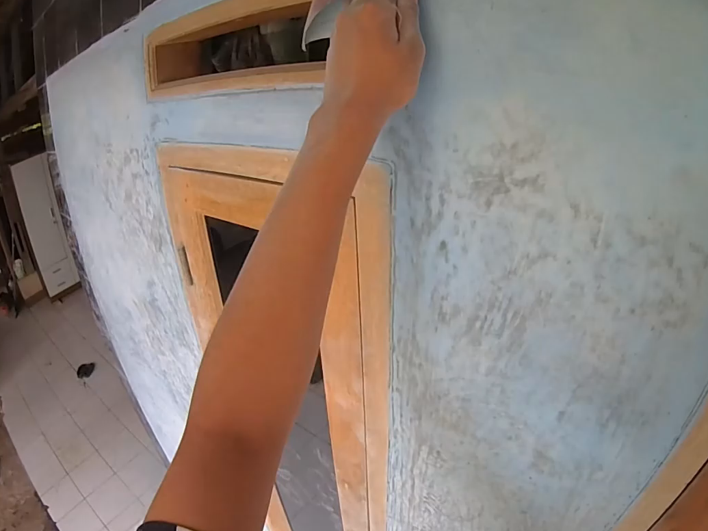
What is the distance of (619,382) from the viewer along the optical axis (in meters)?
0.310

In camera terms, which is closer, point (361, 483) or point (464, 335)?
point (464, 335)

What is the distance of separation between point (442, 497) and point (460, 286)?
356mm

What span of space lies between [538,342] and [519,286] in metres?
0.058

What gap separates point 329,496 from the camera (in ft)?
2.668

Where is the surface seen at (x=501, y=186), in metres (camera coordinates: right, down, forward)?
(0.119, -0.067, 0.328)

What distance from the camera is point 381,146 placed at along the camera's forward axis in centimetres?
39.1

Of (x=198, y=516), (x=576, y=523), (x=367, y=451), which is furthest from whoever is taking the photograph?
(x=367, y=451)

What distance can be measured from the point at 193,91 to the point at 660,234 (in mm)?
583

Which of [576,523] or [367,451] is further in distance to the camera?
[367,451]

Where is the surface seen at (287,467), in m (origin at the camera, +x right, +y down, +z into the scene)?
(-0.162, 0.469, 0.900)

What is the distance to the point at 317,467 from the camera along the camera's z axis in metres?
0.794

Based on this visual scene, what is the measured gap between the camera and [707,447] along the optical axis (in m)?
0.265

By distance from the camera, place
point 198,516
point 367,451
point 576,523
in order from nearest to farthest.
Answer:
point 198,516
point 576,523
point 367,451

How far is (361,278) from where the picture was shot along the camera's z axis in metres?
0.478

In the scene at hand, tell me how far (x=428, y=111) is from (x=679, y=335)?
0.283 meters

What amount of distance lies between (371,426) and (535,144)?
45.4 cm

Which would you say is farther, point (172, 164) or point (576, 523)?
point (172, 164)

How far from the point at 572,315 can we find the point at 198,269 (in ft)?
1.986

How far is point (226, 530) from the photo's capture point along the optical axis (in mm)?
209

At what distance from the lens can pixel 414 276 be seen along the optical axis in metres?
0.422

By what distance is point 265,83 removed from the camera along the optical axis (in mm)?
452

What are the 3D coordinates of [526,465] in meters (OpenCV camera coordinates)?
(0.201, 0.228, 0.418)
